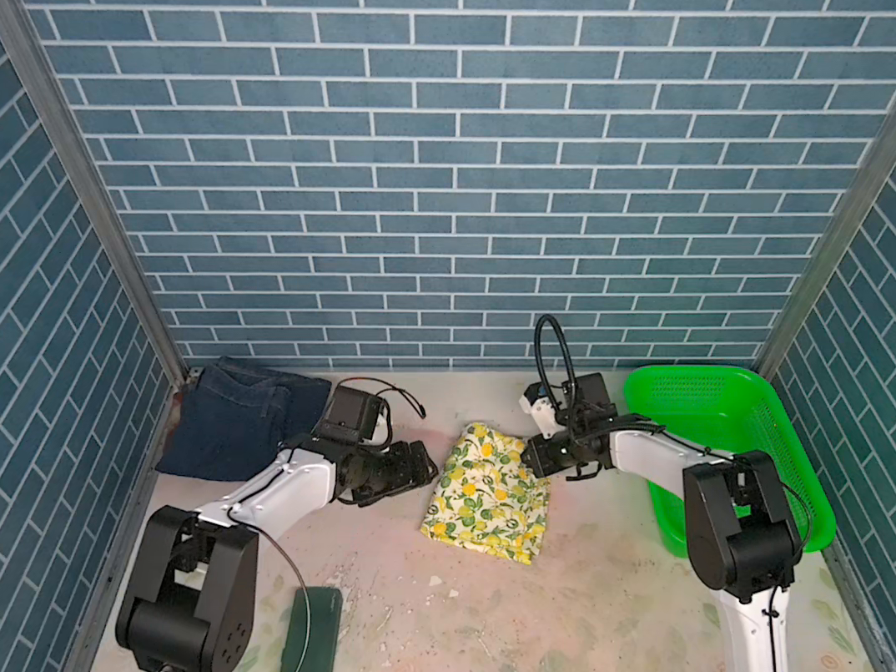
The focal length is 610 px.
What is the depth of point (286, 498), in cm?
60.0
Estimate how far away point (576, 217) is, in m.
1.015
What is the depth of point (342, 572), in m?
0.960
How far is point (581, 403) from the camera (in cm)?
88.4
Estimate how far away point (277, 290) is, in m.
1.132
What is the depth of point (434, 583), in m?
0.951
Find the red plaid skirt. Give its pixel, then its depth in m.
(179, 398), 1.123 m
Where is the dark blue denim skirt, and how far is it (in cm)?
(230, 415), 108.7 cm
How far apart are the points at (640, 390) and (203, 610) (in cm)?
86.0
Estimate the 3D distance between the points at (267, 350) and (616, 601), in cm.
81.2
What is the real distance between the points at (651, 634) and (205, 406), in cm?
82.8
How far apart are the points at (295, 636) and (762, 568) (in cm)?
61.6
